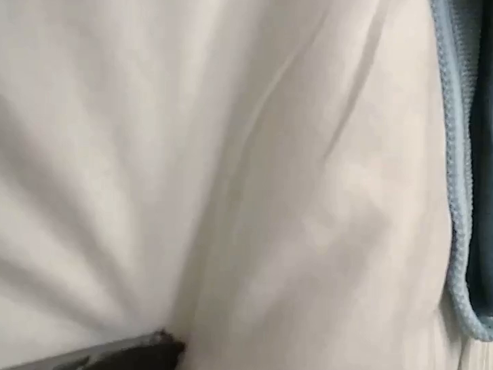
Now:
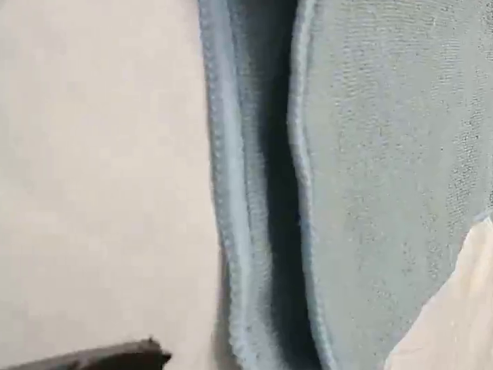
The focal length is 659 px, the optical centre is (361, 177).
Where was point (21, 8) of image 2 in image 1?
[361, 43]
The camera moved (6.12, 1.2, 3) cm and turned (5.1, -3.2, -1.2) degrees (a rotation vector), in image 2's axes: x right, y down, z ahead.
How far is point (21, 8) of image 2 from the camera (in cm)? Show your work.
In image 1: (361, 43)
Lens distortion: too large to triangulate
Depth ≈ 10.0 cm
